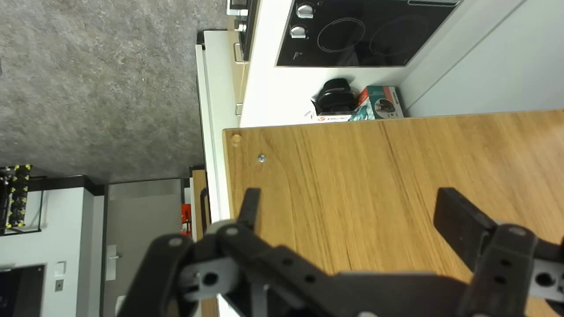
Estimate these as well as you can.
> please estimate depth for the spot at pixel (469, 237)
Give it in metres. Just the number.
0.13
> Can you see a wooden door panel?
Yes
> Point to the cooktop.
(352, 35)
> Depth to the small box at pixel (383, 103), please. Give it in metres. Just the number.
1.35
